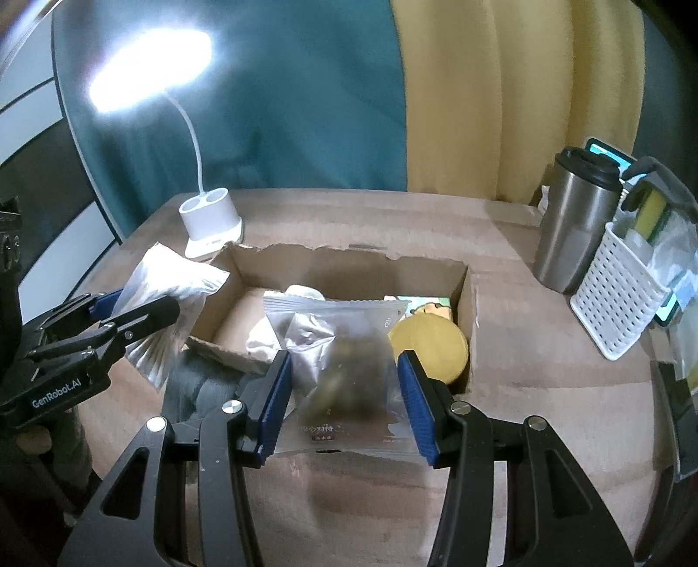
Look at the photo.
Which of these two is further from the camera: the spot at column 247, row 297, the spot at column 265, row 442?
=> The spot at column 247, row 297
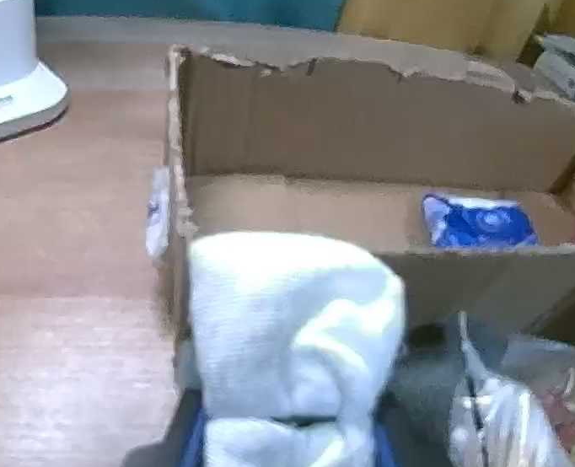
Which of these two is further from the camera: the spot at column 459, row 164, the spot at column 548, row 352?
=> The spot at column 459, row 164
